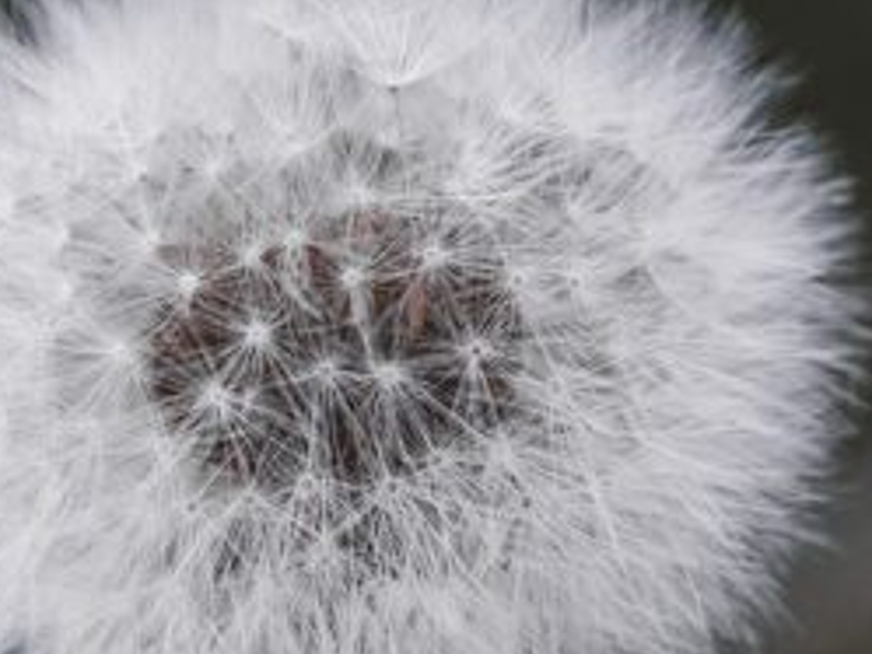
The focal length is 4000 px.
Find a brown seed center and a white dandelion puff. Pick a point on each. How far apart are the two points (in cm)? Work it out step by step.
Brown seed center: at (334, 354), depth ≈ 17.2 cm
White dandelion puff: at (337, 340), depth ≈ 17.2 cm
Gap across the image ≈ 0.1 cm
Depth gap = 17.2 - 17.2 = 0.0 cm
Straight-line distance = √(gap across the image² + depth gap²) = √(0.1² + 0.0²) = 0.1 cm
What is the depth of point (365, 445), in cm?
17.4
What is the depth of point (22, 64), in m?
0.187
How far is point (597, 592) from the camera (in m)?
0.176
